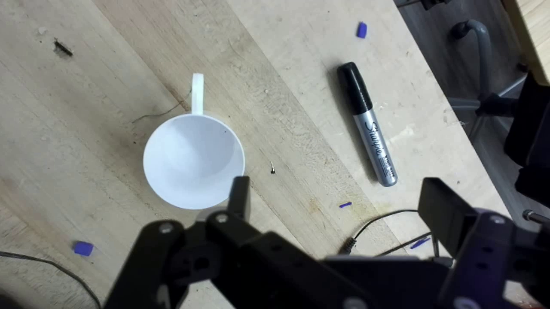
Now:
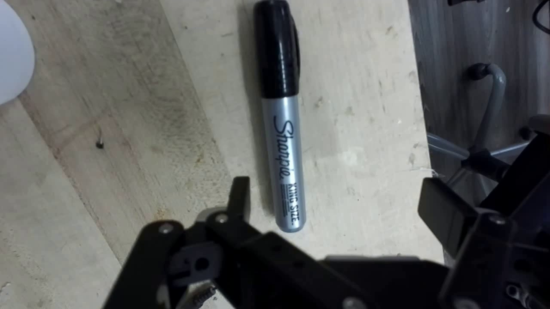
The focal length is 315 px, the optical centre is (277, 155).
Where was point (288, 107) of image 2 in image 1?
[370, 115]
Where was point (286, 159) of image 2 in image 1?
[377, 143]
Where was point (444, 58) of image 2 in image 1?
[427, 30]
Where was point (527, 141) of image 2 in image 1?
[525, 75]
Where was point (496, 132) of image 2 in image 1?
[496, 75]
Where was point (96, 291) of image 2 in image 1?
hidden
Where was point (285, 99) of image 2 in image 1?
[367, 111]
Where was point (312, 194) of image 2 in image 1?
[394, 160]
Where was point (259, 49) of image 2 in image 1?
[346, 90]
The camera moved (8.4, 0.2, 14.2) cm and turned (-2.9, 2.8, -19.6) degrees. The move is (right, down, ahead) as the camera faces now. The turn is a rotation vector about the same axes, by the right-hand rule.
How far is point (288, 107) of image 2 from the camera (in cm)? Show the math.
In image 1: (370, 115)
Lens distortion: small
With the camera's turn undone = (370, 115) rotated by (2.9, -2.8, 19.6) degrees = (365, 130)
Shift in x = 365 - 288 = 77 px
Pixels from centre = 365 - 277 = 88 px
Depth = (focal length * move right - pixels from centre * move ahead) / shift = (315 * 8.4 - 88 * 14.2) / 77 = (2646 - 1249.6) / 77 = 1396.4 / 77 = 18.1 cm
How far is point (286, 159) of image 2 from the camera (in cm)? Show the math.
In image 1: (377, 143)
Lens distortion: small
With the camera's turn undone = (377, 143) rotated by (2.9, -2.8, 19.6) degrees = (362, 159)
Shift in x = 362 - 286 = 76 px
Pixels from centre = 362 - 277 = 85 px
Depth = (focal length * move right - pixels from centre * move ahead) / shift = (315 * 8.4 - 85 * 14.2) / 76 = (2646 - 1207) / 76 = 1439 / 76 = 18.9 cm
